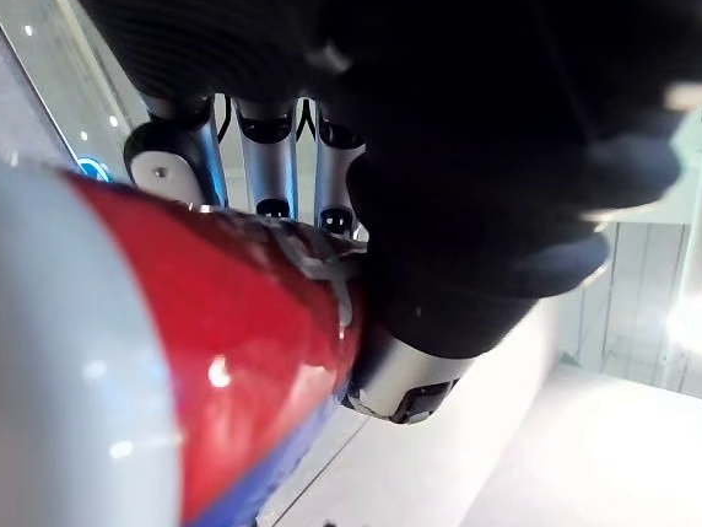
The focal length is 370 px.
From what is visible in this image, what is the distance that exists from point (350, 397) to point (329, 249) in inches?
1.69

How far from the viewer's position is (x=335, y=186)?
0.130m

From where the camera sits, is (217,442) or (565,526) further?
(565,526)

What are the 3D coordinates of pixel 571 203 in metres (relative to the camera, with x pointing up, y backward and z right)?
(0.010, -0.062, 0.037)

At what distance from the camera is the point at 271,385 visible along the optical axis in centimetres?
6.6

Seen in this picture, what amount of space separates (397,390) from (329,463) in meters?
0.878

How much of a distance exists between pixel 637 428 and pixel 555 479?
1.277 feet

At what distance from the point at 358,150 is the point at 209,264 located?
2.70 inches

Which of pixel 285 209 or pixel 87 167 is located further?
pixel 87 167

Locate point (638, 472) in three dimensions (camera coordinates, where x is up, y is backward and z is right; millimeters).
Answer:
(-703, -1211, 969)

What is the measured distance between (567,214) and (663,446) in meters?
1.728

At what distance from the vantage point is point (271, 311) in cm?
6.6

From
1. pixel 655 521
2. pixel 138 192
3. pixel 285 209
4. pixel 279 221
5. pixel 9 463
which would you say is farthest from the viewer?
pixel 655 521

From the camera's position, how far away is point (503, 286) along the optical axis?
70 millimetres

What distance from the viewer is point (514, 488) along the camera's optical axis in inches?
49.55

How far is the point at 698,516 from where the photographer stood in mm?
1051

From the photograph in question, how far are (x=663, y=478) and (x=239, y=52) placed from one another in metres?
1.694

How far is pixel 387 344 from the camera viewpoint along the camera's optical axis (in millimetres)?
85

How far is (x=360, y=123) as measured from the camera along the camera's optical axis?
0.064 m

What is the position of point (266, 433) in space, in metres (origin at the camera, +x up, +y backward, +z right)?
(-0.031, -0.067, -0.015)

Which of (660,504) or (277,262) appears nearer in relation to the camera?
(277,262)

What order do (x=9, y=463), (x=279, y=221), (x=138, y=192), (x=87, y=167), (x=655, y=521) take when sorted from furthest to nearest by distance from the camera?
(x=655, y=521) → (x=87, y=167) → (x=279, y=221) → (x=138, y=192) → (x=9, y=463)

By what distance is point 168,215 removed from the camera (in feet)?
0.206
